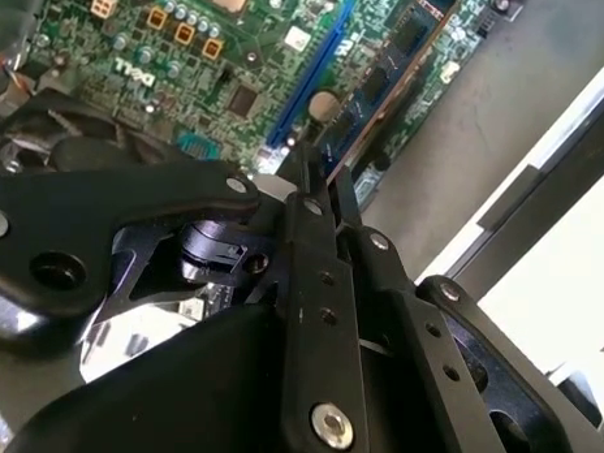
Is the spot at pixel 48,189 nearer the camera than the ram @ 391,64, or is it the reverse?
The spot at pixel 48,189.
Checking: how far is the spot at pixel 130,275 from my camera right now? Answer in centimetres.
9.1 centimetres.
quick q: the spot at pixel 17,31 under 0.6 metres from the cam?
Yes.
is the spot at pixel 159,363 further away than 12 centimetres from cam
No.
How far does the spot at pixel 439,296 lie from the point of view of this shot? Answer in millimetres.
114 millimetres.
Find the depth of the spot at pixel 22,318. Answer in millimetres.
65 millimetres.
